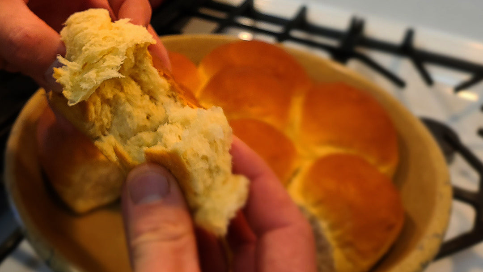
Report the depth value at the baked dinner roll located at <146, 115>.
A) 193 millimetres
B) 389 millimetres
A
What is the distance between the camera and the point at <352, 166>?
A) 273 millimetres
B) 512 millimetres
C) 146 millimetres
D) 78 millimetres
A
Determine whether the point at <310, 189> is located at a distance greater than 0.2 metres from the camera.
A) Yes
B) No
A
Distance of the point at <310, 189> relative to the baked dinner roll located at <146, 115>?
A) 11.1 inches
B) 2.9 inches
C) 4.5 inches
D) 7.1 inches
C
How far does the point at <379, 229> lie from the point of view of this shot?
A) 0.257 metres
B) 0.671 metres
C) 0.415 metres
A
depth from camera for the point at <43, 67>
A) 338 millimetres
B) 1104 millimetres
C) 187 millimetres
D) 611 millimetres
C
